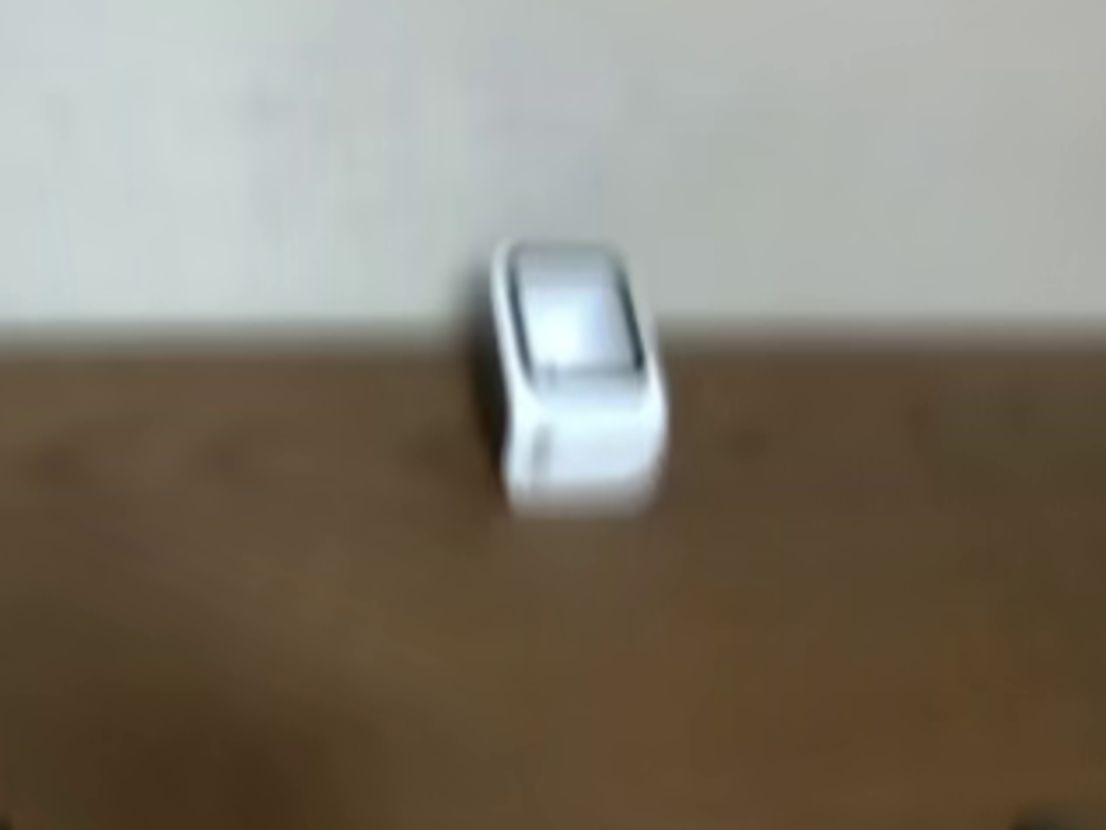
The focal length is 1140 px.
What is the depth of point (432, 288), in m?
0.677
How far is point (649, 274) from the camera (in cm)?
70.7
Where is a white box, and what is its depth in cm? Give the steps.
Pixel: (579, 358)
Endpoints: (571, 246), (589, 511)
Size in the image = √((589 − 571)² + (511 − 246)²) = 266 px
Actual size ≈ 15.2 cm
Distance = focal length × actual size / size in the image = 1140 × 15.2 / 266 = 65.1 cm
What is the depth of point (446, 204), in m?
0.636
